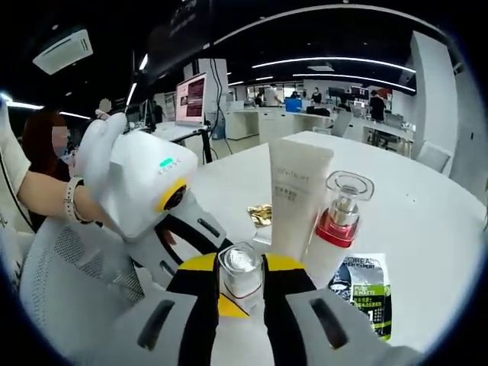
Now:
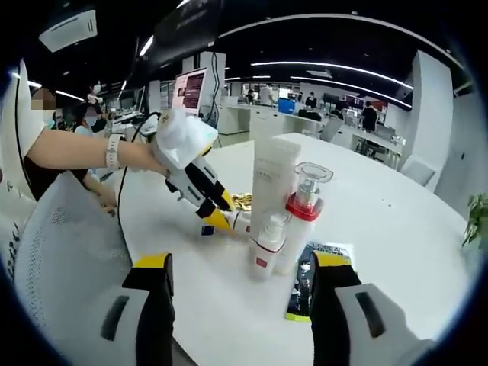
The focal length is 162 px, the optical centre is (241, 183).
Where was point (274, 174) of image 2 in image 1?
[300, 190]
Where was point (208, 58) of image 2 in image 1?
[207, 63]
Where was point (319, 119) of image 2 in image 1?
[328, 114]
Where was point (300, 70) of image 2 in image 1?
[302, 67]
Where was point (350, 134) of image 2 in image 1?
[361, 126]
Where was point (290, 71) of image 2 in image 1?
[292, 69]
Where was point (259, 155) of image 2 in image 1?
[279, 164]
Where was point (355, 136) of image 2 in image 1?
[366, 128]
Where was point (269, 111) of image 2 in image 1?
[277, 112]
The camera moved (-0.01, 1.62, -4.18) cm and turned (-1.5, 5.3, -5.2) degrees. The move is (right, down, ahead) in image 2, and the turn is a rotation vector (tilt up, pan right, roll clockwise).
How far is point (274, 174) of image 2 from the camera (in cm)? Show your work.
Match in image 1: (300, 190)
Lens distortion: small
With the camera's turn undone = (300, 190) rotated by (1.5, -5.3, 5.2) degrees = (283, 190)
Shift in y = 190 - 174 = 16 px
Pixels from centre = 190 - 183 = 7 px
Depth = (focal length * move down - pixels from centre * move ahead) / shift = (162 * 1.62 - 7 * (-4.18)) / 16 = (262.44 - (-29.26)) / 16 = 291.7 / 16 = 18.2 cm
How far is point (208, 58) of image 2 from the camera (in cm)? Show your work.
Match in image 1: (207, 63)
Lens distortion: too large to triangulate
Depth by eye ~ 325.7 cm
